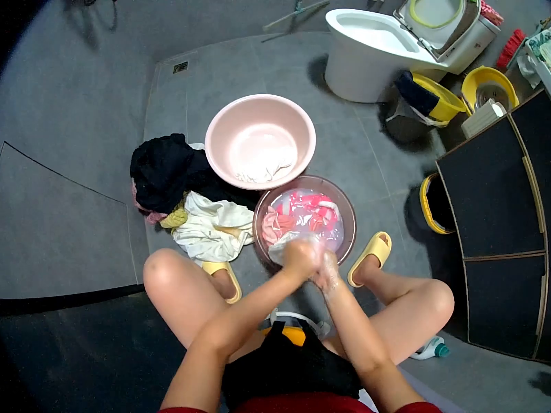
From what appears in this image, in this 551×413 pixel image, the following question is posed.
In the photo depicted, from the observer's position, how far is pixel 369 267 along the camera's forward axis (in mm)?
674

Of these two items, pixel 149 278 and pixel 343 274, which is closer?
pixel 149 278

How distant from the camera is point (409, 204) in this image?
80.2 cm

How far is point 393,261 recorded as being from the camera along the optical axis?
32.27 inches

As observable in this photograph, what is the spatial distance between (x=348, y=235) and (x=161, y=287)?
59.9 cm

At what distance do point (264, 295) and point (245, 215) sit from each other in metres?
0.420

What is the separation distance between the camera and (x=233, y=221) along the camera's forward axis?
71.6 centimetres

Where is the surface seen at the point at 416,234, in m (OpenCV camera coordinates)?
(0.612, 0.123, 0.773)

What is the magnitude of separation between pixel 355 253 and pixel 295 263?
1.585 ft

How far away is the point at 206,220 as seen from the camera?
723 mm

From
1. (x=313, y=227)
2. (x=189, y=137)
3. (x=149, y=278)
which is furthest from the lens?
(x=189, y=137)

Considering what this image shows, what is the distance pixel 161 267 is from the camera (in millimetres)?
324

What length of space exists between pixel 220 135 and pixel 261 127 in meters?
0.167

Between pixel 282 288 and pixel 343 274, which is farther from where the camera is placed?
pixel 343 274

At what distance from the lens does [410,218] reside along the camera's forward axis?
79.0 cm

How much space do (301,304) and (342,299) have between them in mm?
435

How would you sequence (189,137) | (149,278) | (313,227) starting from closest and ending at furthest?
(149,278) → (313,227) → (189,137)

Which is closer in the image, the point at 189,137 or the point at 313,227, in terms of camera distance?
the point at 313,227

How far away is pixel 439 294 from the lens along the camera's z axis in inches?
11.91

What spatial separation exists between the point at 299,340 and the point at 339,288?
0.813ft

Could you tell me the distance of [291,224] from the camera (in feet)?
2.435

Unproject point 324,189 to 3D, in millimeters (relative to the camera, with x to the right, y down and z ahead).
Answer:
(177, -60, 751)

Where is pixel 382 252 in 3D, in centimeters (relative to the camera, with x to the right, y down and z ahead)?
(41.0, 17.8, 73.1)
